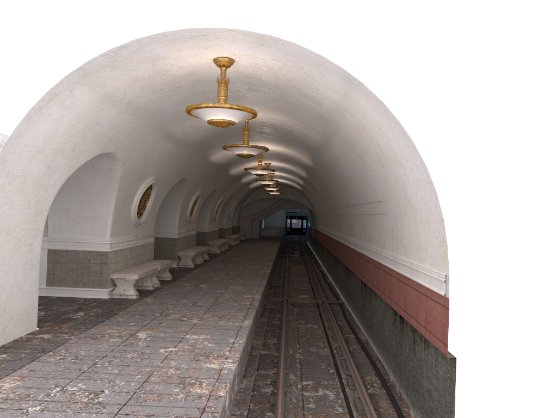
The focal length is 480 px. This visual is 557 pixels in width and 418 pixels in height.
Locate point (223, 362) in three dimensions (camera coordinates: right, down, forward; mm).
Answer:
(-686, 1903, 5996)

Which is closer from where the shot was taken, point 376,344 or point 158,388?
point 158,388

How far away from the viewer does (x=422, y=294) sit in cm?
664

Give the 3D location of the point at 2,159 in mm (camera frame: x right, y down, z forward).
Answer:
(-3307, -590, 5779)

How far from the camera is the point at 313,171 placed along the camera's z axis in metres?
17.1

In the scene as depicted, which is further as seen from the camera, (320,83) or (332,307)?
(332,307)

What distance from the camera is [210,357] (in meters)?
6.18

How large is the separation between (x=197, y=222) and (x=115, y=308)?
13.1 metres

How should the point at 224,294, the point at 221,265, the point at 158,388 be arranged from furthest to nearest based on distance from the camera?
the point at 221,265 → the point at 224,294 → the point at 158,388

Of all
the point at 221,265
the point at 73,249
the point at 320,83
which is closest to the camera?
the point at 320,83

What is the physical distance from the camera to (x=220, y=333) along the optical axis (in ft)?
24.3

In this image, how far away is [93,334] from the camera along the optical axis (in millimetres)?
7093

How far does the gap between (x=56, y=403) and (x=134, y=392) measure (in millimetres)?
717

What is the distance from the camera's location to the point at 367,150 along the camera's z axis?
7.90 meters

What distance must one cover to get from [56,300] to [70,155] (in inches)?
145

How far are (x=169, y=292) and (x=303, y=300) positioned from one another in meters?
6.12

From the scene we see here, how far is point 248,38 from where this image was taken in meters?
5.90

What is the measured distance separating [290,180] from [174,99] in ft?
64.2

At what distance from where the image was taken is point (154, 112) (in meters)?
8.49

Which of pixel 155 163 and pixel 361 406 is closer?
pixel 361 406

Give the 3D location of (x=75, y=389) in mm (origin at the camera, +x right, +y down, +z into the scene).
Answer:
(-2073, 1840, 4921)

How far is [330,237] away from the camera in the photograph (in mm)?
21791

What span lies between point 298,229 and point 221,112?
121 ft
